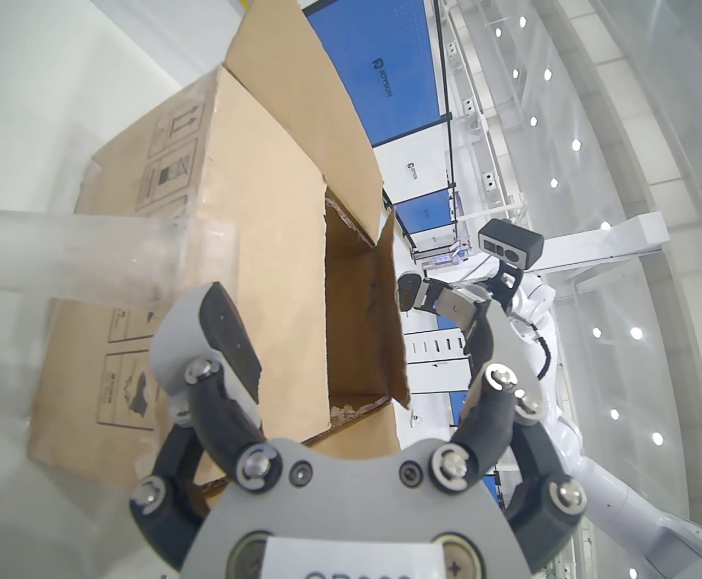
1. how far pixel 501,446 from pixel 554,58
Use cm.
704 centimeters
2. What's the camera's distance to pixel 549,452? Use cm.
7 centimeters
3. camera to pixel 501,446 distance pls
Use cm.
7 centimeters
